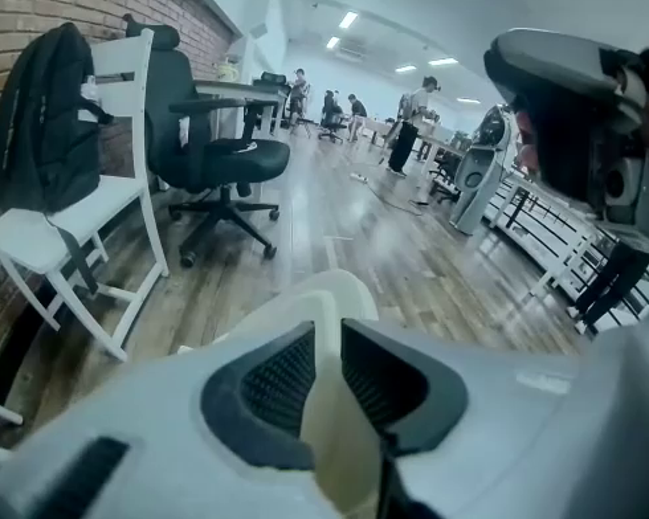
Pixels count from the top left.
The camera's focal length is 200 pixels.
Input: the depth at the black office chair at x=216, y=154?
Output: Around 58.5 cm
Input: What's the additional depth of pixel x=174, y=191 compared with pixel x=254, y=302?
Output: Around 39.8 cm
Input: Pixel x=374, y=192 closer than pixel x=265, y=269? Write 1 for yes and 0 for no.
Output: 0
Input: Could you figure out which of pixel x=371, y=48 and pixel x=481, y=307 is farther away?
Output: Pixel x=371, y=48
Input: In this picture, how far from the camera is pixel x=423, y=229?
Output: Around 164.0 cm
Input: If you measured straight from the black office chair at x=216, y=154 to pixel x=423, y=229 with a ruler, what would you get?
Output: Around 164.3 cm
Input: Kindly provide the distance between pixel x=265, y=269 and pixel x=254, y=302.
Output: Around 18.6 cm
